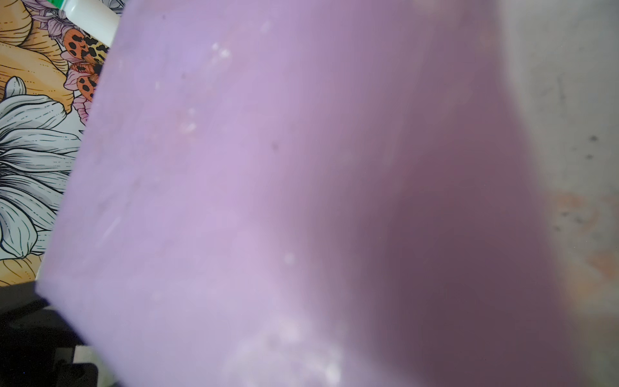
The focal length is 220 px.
Q1. Please tell me the depth of the spot at (552,59) as seen from the camera. I need it in mm.
A1. 79mm

Q2. Taking depth into account, what's the distance between the spot at (561,94) and the spot at (91,69) (mm)?
A2. 744mm

Q3. How far do you reckon the spot at (45,115) is from the spot at (540,64) (mm)?
A3. 718mm

Q4. If I'm looking through this camera, how far away is the spot at (540,64) (mm)?
A4. 81mm

